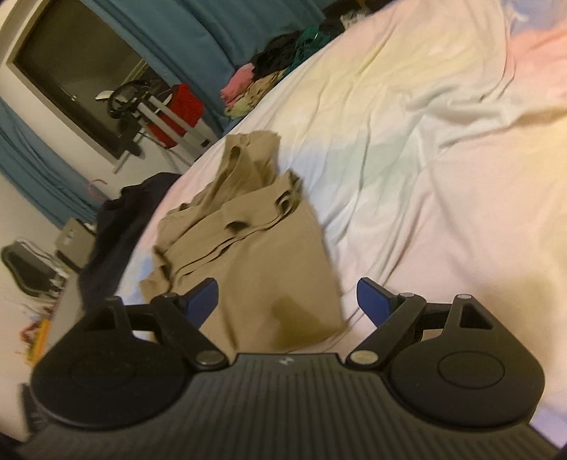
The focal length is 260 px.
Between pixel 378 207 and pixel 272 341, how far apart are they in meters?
0.147

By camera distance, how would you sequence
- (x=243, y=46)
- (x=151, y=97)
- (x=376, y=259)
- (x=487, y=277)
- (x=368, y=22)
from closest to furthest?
1. (x=487, y=277)
2. (x=376, y=259)
3. (x=368, y=22)
4. (x=151, y=97)
5. (x=243, y=46)

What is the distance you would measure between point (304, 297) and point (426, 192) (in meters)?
0.129

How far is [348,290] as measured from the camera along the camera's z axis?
0.200 meters

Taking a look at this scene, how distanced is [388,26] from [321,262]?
51.8 cm

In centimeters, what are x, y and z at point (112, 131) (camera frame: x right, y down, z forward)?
(-130.9, -66.7, 156.3)

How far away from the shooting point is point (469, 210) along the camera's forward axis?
0.144 meters

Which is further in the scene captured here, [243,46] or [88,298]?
[243,46]

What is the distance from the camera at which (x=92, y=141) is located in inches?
59.18

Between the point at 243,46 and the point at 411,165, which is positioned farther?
the point at 243,46

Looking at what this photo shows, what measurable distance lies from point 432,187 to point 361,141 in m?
0.140

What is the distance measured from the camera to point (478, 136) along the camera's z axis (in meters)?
0.163

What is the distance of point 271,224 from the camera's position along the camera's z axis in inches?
11.07

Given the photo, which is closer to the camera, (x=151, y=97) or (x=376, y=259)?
(x=376, y=259)

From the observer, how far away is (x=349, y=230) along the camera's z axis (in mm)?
238

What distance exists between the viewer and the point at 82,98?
1341mm

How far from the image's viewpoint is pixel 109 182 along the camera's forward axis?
1689 millimetres

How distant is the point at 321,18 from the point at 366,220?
5.467 ft

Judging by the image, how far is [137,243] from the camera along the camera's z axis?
0.605 metres

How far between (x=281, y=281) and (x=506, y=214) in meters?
0.186

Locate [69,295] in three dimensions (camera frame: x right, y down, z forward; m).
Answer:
(-1.191, 0.407, 1.026)

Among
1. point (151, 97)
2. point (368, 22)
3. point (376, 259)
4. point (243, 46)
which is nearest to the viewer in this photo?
point (376, 259)

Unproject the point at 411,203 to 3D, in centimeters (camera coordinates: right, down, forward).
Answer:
(9.5, -1.4, 18.8)
